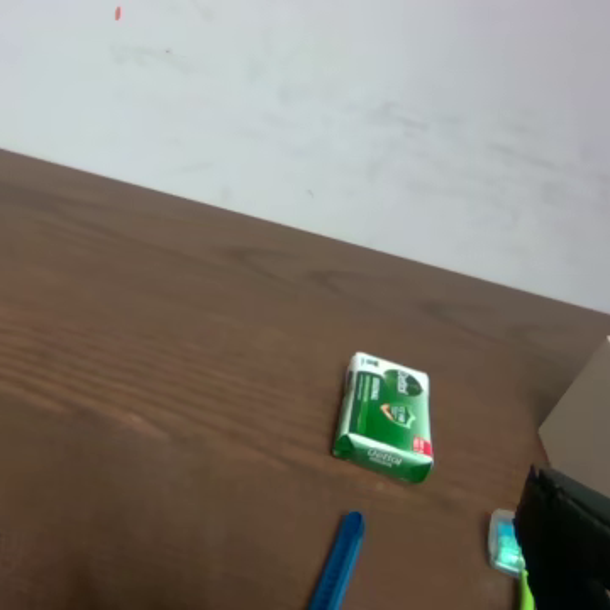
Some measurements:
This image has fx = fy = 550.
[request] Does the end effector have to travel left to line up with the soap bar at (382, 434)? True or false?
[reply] False.
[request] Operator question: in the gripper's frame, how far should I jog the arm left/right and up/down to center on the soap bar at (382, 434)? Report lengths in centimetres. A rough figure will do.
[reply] 8 cm right, 14 cm down.
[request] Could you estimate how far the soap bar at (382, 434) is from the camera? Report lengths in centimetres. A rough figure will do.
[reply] 33 cm.
